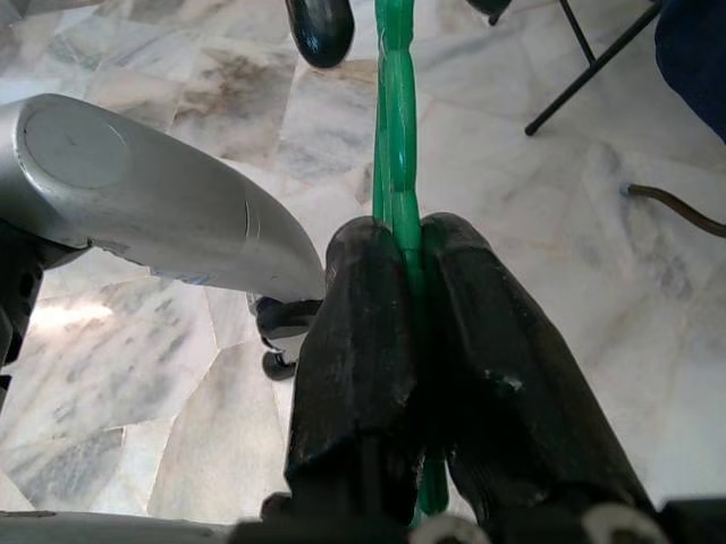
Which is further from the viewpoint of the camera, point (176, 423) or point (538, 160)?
point (538, 160)

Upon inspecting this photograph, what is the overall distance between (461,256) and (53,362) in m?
1.075

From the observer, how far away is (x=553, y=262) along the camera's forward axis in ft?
3.052

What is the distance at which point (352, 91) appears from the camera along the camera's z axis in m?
1.068

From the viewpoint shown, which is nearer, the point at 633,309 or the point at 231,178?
the point at 231,178

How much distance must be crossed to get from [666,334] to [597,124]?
53.7 centimetres

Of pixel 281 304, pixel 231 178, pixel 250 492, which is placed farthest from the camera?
pixel 250 492

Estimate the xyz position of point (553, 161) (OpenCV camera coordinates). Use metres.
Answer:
(0.441, -0.250, 1.046)

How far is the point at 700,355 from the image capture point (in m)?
0.789

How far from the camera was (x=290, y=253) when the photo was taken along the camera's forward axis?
1.260ft

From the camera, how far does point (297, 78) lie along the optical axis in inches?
43.93

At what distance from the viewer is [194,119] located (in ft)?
3.633

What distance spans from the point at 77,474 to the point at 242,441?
30.6cm

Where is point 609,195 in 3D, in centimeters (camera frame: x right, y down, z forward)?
(54.3, -16.3, 99.1)

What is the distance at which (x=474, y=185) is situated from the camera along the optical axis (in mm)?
1036

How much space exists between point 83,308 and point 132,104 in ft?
1.798

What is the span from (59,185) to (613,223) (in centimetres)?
99.5

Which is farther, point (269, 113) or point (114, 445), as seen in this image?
point (269, 113)

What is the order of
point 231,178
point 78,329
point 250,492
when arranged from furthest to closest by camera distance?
point 78,329 → point 250,492 → point 231,178

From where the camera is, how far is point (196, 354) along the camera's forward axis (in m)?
0.873

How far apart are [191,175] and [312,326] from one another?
250 millimetres

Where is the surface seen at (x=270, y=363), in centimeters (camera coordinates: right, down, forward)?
(-16.2, 16.6, 81.1)

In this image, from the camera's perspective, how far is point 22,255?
235 mm
